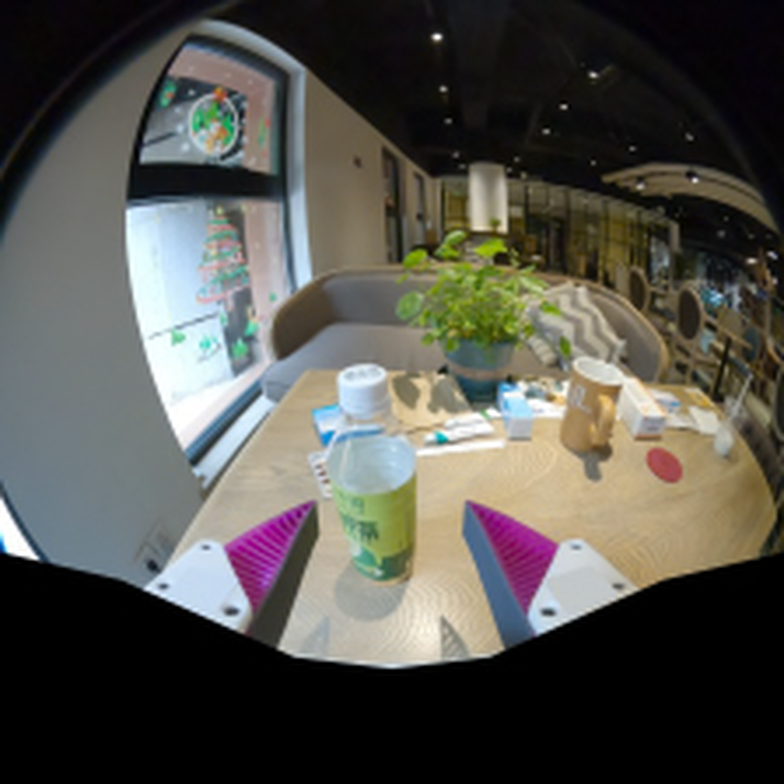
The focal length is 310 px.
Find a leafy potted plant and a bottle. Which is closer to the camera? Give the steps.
Leafy potted plant: at (477, 313), depth ≈ 47.6 cm
Bottle: at (372, 463), depth ≈ 18.5 cm
Compare the depths: 18.5 < 47.6
Closer to the camera: bottle
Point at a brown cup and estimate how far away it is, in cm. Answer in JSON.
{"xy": [593, 386], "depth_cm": 35.7}
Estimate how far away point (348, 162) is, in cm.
198.6
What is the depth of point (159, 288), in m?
0.774
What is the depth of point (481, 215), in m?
4.327
